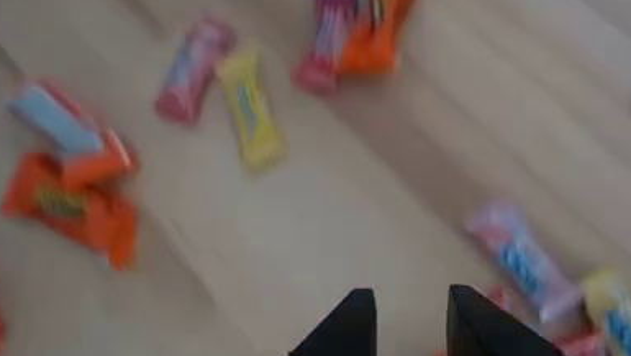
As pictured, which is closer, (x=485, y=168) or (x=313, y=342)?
(x=313, y=342)

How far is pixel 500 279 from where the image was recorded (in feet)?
0.824

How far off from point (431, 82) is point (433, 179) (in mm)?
54

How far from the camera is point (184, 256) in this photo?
10.97 inches

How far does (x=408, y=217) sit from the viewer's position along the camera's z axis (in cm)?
26.7

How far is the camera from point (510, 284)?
0.249 metres

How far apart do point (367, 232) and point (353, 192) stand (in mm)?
22

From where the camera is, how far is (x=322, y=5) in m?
0.297

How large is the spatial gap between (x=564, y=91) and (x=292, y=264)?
168 millimetres

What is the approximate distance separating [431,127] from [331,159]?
55mm

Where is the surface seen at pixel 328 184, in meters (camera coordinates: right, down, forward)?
(0.007, 0.004, 0.279)

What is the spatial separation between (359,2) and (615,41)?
0.453ft

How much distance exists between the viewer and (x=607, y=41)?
0.279 m

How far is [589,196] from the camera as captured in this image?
257mm

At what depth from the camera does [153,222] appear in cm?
28.7

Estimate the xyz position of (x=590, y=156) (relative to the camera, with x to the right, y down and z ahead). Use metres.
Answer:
(0.140, -0.011, 0.263)

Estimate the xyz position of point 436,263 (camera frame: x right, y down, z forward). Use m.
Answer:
(0.060, 0.042, 0.259)

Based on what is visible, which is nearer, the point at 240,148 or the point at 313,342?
the point at 313,342

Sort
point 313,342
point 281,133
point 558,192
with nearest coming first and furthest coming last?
point 313,342, point 558,192, point 281,133

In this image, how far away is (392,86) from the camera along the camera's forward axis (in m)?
0.290

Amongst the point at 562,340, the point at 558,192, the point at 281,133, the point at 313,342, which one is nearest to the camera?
the point at 313,342

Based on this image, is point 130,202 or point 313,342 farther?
point 130,202

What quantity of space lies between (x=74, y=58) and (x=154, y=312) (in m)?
0.158
